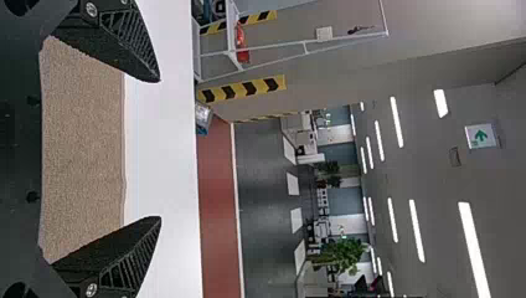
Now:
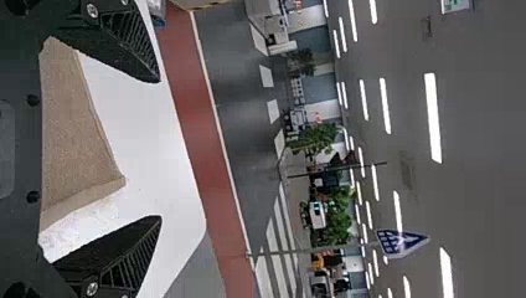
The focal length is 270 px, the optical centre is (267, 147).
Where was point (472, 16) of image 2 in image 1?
[499, 153]
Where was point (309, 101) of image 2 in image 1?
[334, 212]
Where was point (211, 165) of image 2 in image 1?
[223, 274]
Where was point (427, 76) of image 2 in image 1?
[461, 205]
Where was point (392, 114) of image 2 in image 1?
[425, 240]
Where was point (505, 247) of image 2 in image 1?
out of view
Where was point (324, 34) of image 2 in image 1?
[351, 149]
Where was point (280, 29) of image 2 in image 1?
[310, 142]
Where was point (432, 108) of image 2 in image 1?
[471, 241]
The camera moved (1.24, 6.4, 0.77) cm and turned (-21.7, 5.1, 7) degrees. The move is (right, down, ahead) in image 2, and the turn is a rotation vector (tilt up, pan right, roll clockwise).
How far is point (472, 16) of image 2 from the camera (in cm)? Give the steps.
In image 1: (499, 153)
Lens distortion: small
Without the rotation = (499, 153) rotated by (21.7, -5.1, -7) degrees = (470, 22)
Parallax in y = 22 - 16 = 6 px, too small to triangulate
Estimated depth ≈ 258.5 cm
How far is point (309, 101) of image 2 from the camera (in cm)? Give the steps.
In image 1: (334, 212)
Lens distortion: small
Without the rotation = (334, 212) rotated by (21.7, -5.1, -7) degrees = (309, 101)
Parallax in x = 309 - 309 = 0 px, too small to triangulate
Estimated depth ≈ 1373.0 cm
